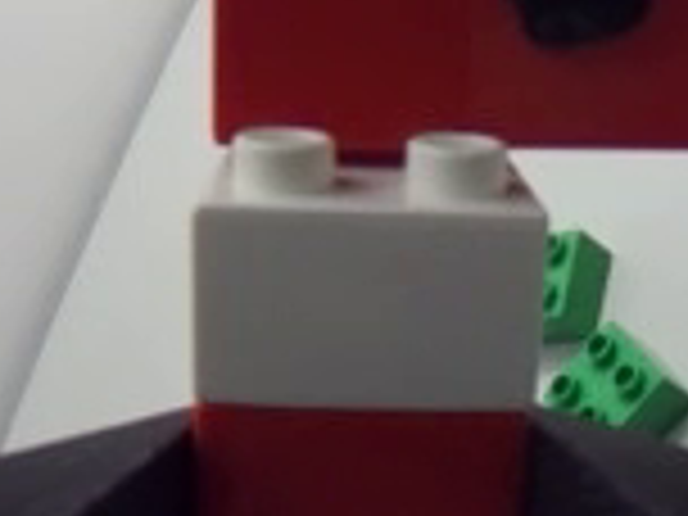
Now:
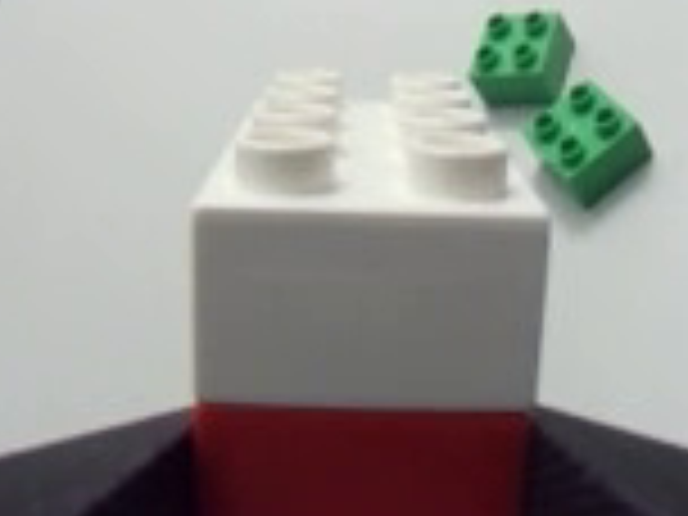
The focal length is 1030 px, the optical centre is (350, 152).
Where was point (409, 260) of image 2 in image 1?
moved
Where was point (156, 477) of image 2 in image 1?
on the gripper
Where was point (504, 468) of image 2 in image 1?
on the gripper
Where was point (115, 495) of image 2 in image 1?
on the gripper
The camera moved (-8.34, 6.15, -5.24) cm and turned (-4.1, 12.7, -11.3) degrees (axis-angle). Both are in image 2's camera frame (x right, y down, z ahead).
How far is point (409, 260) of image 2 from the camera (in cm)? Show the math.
Match in image 1: it moved, so can't triangulate
Estimated depth ≈ 9.6 cm
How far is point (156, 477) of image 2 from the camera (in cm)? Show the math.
Match in image 1: it moves with the camera, so can't triangulate
Estimated depth ≈ 8.5 cm
